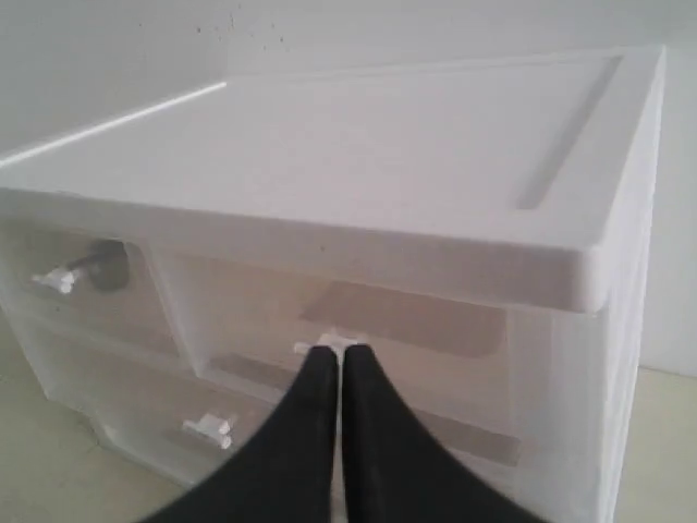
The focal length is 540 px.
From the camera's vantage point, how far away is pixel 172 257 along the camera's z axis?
23.9 cm

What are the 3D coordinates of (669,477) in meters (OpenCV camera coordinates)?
(0.195, 0.144, 0.328)

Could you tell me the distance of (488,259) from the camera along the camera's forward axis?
0.496 ft

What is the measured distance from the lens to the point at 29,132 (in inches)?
26.24

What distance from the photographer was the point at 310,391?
9.3 centimetres

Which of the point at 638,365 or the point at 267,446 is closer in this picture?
the point at 267,446

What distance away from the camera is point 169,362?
29.4 cm

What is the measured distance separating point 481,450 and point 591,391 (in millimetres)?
51

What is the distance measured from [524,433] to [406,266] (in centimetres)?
7.5

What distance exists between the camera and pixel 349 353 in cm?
11.2

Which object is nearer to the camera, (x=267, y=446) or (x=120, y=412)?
(x=267, y=446)

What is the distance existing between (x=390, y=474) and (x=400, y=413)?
0.061 ft

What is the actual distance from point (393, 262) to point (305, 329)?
0.076 meters

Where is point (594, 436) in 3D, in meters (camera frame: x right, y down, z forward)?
(0.082, 0.066, 0.181)

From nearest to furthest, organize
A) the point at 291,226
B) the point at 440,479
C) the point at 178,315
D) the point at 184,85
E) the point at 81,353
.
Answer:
the point at 440,479
the point at 291,226
the point at 178,315
the point at 81,353
the point at 184,85

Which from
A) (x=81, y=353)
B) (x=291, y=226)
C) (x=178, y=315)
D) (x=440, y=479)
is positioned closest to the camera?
(x=440, y=479)

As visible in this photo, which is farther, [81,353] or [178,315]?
[81,353]

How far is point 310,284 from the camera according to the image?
21.6 cm

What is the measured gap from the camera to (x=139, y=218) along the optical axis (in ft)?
0.728

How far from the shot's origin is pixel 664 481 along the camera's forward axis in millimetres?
327

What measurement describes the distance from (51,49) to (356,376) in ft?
1.993

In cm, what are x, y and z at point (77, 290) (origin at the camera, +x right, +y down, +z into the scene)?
(-15.2, 2.8, 30.6)

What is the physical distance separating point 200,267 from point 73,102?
0.459 m
